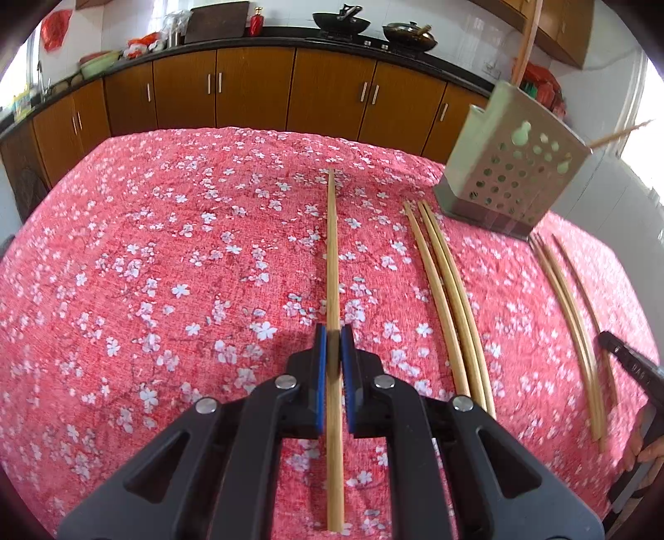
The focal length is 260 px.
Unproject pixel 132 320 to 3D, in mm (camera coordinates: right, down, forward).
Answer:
(-112, 28, 110)

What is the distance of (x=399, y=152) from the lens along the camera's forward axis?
0.297m

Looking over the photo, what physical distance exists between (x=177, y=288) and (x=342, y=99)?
1.238m

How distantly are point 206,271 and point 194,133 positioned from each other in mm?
233

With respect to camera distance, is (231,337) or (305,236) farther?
(305,236)

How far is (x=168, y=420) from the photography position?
85mm

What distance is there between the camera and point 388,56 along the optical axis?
0.843 metres

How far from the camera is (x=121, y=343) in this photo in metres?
0.100

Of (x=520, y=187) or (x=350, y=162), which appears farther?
(x=350, y=162)

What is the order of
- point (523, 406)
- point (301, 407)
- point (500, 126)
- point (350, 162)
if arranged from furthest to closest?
1. point (350, 162)
2. point (500, 126)
3. point (523, 406)
4. point (301, 407)

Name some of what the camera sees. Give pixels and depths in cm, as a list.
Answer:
- red floral tablecloth (166, 269): 13.5 cm
- long bamboo chopstick (332, 249): 16.3 cm
- grey perforated utensil holder (514, 182): 18.3 cm

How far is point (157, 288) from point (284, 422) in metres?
0.113

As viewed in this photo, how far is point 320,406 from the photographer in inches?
2.75

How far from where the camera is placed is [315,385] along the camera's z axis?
77 millimetres

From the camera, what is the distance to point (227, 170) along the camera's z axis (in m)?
0.209

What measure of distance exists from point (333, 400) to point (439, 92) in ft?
4.595

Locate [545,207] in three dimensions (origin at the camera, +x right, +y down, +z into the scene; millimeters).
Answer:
(231, -69, 196)

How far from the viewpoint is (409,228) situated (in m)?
0.201
